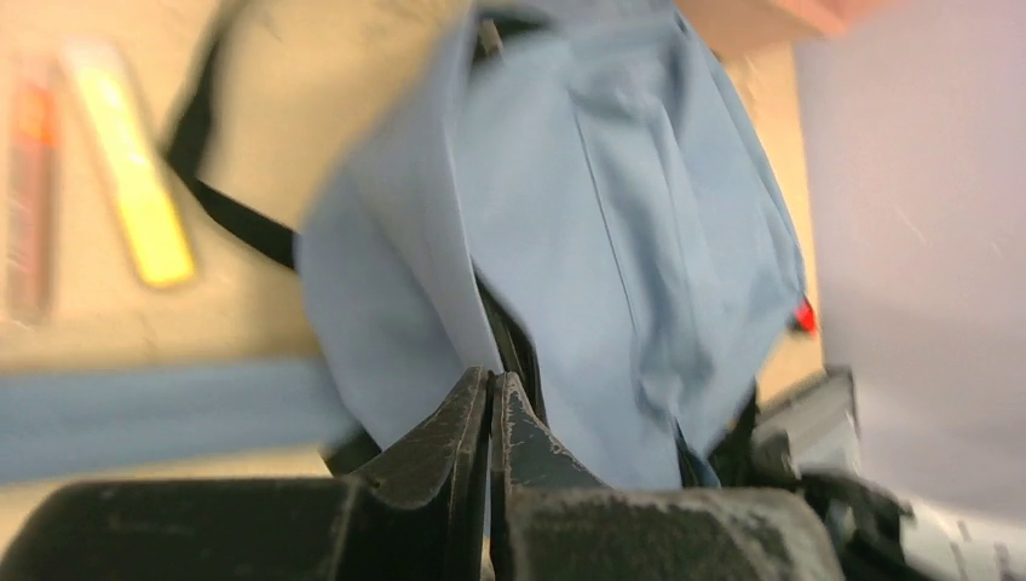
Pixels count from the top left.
the yellow stick overall length: 12.2 centimetres.
depth reading for the yellow stick: 24.8 centimetres.
